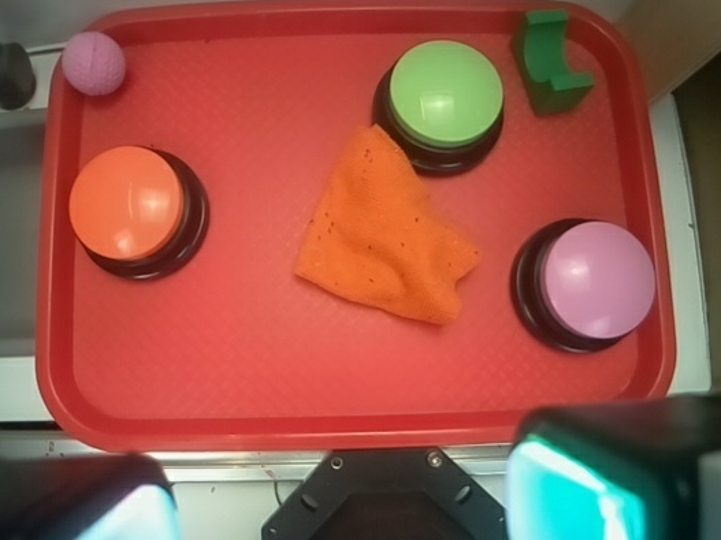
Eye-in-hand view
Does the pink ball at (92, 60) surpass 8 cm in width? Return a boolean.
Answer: false
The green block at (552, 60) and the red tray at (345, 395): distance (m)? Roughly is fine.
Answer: roughly 0.26 m
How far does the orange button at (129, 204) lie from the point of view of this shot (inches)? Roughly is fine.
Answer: roughly 10 in
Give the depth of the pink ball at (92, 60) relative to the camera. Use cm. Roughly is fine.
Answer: roughly 27 cm
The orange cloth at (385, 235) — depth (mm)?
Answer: roughly 274 mm
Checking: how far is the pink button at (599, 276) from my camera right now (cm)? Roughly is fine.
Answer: roughly 26 cm
